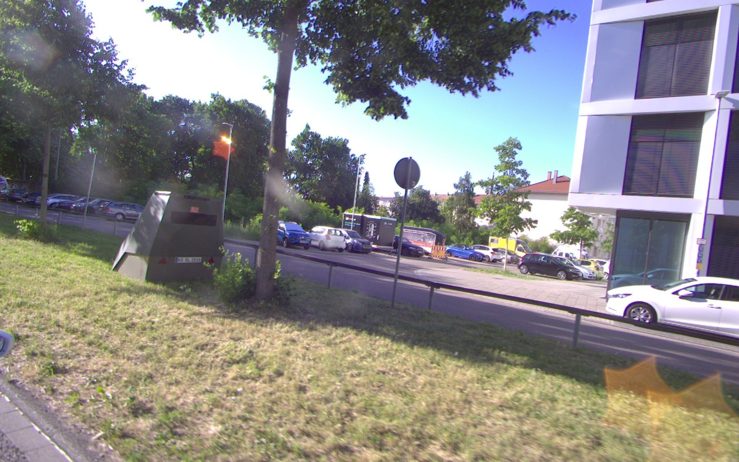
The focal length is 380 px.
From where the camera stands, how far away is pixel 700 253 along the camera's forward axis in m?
12.7

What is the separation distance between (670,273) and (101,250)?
59.6ft

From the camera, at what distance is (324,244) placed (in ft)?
80.1

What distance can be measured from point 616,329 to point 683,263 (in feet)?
20.9

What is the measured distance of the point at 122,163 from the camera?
60.3 m

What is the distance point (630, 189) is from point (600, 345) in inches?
381

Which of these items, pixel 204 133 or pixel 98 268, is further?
pixel 204 133

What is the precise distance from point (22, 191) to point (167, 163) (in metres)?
24.0

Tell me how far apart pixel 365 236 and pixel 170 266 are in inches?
890

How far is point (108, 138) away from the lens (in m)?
61.3

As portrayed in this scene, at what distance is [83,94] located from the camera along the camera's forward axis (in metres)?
10.3

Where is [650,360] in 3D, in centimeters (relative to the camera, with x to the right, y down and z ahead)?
(475, 195, 646)

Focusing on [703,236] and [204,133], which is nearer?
[703,236]

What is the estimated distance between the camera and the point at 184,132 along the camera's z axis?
237 feet

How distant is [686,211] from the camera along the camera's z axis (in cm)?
1307

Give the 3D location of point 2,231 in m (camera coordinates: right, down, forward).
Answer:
(-11.24, -0.27, 11.57)

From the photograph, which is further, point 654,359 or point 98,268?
point 98,268

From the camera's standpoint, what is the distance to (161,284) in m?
7.03

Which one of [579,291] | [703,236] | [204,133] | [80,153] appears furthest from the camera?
[204,133]

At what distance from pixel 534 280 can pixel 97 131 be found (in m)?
64.3

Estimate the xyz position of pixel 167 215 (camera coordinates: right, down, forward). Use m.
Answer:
(-3.71, -0.46, 6.91)

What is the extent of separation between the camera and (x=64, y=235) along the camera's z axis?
1271 cm

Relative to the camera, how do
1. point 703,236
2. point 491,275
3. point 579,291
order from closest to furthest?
point 703,236, point 579,291, point 491,275
